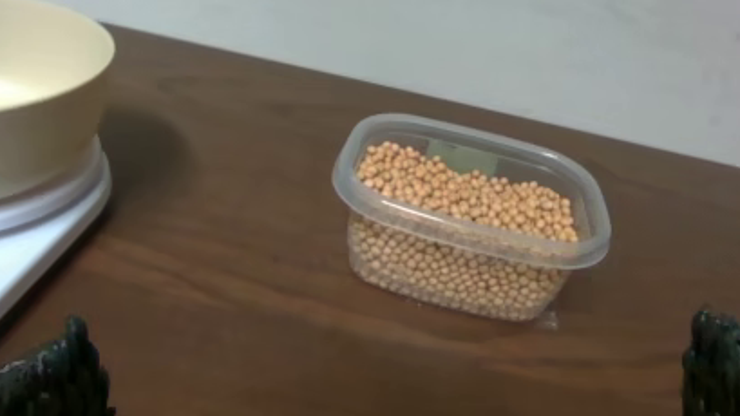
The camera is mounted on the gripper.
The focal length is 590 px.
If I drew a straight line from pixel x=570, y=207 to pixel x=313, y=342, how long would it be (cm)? 17.1 centimetres.
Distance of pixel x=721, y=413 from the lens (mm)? 81 millimetres.
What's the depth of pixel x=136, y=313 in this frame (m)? 0.314 metres.
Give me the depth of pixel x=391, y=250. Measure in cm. 33.3 centimetres.
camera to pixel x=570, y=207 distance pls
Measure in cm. 35.3 centimetres.
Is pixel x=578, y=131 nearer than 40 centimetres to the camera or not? No.
